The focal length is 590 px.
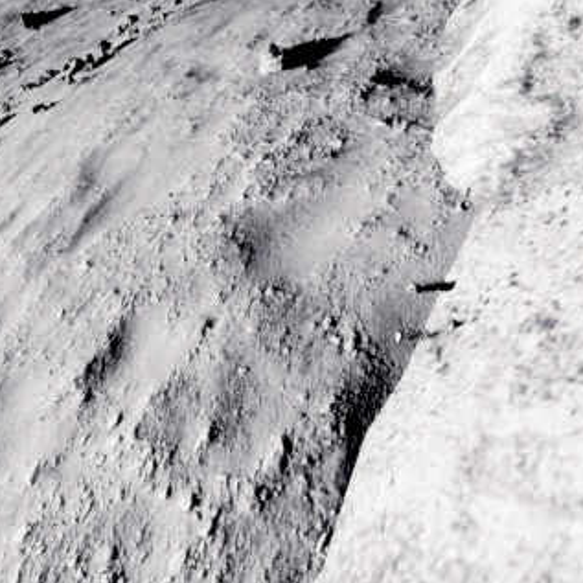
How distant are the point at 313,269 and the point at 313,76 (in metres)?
3.22

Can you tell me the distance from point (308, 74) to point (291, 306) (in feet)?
11.8

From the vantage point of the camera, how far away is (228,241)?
405cm

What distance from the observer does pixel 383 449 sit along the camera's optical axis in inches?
91.2

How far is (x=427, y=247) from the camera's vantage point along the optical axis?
3.08 metres

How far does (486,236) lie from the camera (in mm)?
2889

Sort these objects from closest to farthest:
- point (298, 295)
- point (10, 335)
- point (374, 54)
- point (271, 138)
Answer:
point (298, 295)
point (10, 335)
point (271, 138)
point (374, 54)

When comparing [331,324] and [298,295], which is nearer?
[331,324]

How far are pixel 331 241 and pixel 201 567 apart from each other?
6.04 feet

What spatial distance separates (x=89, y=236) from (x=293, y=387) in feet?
10.9

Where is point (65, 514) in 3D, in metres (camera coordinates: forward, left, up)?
(2.95, 1.09, -1.05)

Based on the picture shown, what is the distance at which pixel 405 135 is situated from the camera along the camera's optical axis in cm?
408

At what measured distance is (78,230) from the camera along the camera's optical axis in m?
5.63

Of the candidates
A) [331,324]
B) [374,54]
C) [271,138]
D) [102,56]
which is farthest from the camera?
[102,56]

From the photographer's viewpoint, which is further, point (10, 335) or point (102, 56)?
point (102, 56)

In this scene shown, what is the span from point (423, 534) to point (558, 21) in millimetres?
3201

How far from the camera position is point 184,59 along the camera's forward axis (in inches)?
360

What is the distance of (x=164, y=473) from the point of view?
280 centimetres

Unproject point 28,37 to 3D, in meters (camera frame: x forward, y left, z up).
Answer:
(43.03, 20.23, 19.63)

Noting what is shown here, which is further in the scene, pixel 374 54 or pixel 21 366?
pixel 374 54

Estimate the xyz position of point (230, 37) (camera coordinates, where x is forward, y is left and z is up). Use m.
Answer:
(8.86, 0.96, 4.02)

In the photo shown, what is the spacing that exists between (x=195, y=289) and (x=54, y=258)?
226 centimetres

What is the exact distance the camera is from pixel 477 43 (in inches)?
165
